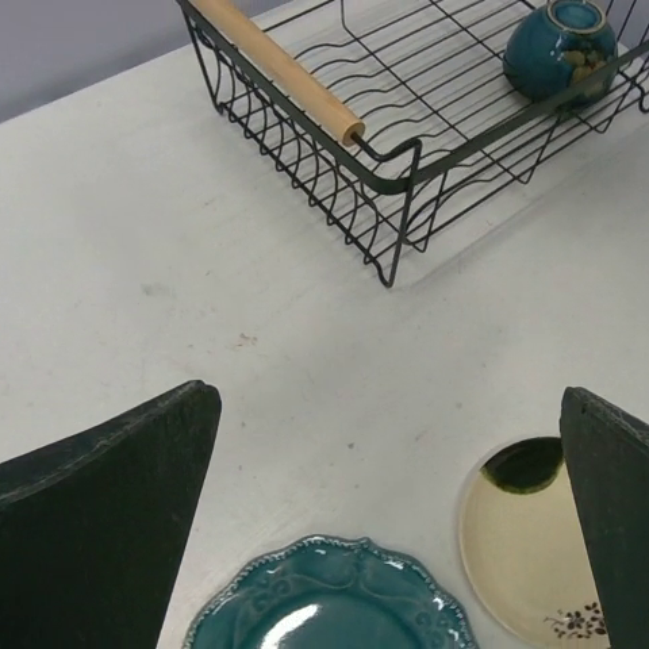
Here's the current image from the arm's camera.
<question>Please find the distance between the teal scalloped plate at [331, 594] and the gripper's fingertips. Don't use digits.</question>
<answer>thirty-one centimetres</answer>
